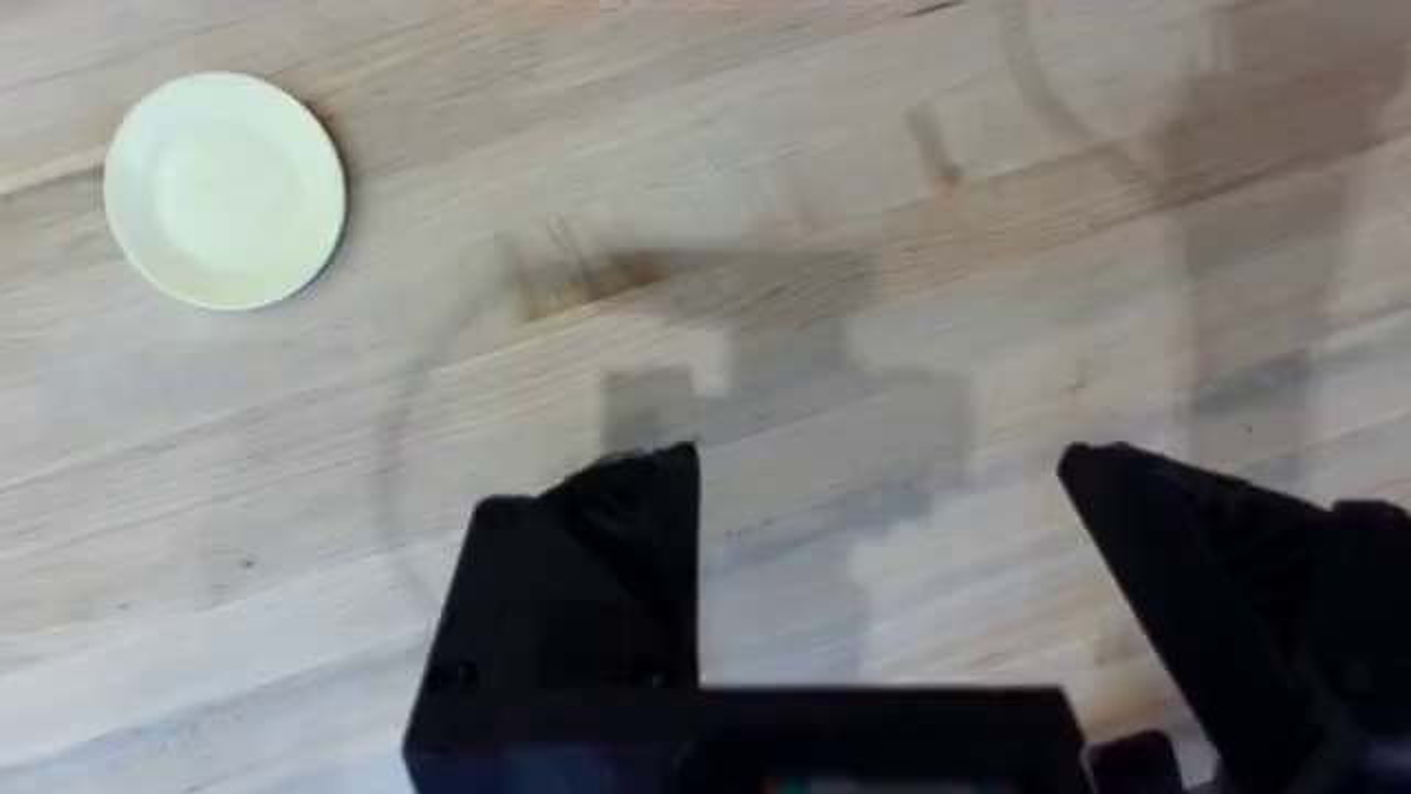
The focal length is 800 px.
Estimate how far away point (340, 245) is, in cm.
40.7
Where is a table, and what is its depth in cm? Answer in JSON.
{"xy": [885, 199], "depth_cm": 41.7}
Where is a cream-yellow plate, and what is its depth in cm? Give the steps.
Position in the image: (225, 188)
Endpoints: (102, 191), (347, 191)
Size in pixels = 347 - 102 = 245 px
Actual size ≈ 12.0 cm
Distance = focal length × actual size / size in pixels = 800 × 12.0 / 245 = 39.2 cm
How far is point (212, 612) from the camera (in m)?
0.418
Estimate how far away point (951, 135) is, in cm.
41.6
